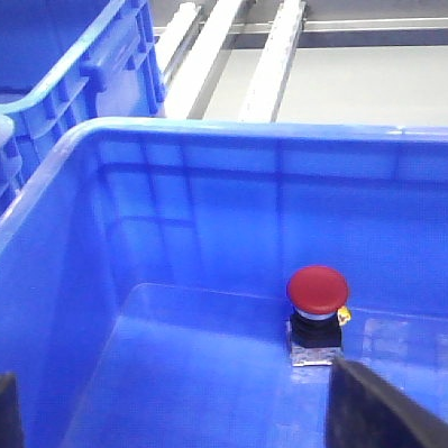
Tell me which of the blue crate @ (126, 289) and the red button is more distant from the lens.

the blue crate

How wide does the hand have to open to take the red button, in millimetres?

37 millimeters

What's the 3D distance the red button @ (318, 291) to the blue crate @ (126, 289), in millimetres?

169 millimeters

